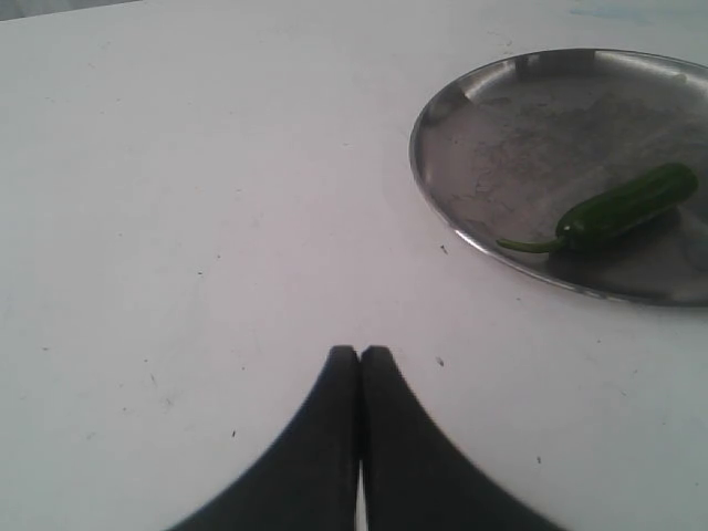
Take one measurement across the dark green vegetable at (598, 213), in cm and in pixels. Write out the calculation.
Actual size ≈ 2.4 cm
Opposite edges: (591, 198), (610, 239)
Size in pixels = √((610 − 591)² + (239 − 198)²) = 45 px
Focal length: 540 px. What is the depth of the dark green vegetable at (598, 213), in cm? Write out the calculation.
Distance from the camera = focal length × actual size ÷ size in pixels = 540 × 2.4 ÷ 45 = 28.8 cm
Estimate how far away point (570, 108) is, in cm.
39.4
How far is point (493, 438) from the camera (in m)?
0.227
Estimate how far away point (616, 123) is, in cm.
37.9
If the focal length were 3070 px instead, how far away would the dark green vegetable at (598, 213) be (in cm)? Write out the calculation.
Distance from the camera = focal length × actual size ÷ size in pixels = 3070 × 2.4 ÷ 45 = 163.7 cm
